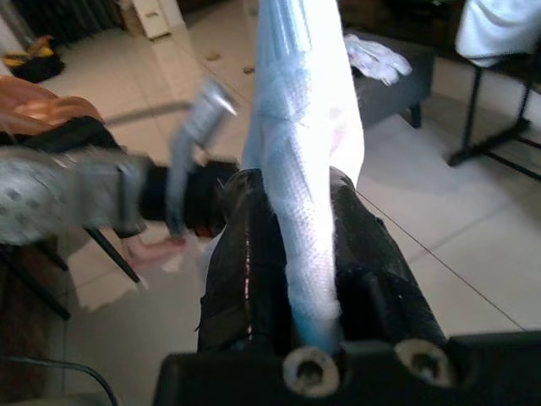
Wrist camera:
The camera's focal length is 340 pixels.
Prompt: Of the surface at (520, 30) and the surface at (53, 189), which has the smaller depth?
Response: The surface at (53, 189).

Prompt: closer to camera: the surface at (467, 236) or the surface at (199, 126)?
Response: The surface at (199, 126).

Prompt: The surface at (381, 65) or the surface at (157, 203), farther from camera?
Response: The surface at (381, 65).

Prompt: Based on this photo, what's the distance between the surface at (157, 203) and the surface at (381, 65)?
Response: 101.0 cm.

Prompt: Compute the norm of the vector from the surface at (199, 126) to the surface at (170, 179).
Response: 4.8 cm.

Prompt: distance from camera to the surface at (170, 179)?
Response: 26.2 cm.

